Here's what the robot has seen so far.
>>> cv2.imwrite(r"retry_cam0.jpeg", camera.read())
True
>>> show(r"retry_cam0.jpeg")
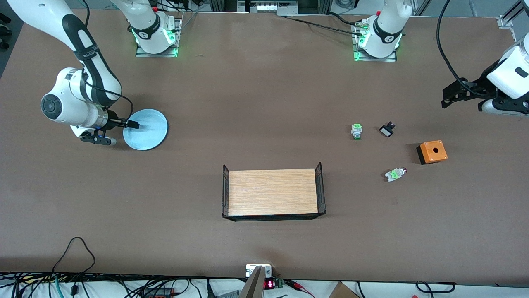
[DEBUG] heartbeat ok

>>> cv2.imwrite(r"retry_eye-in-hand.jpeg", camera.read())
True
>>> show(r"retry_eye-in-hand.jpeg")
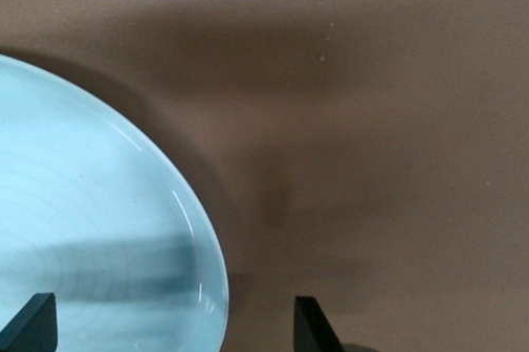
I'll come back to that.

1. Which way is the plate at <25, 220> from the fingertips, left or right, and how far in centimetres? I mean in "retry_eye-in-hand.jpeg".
Best guess: 6.0 centimeters to the left.
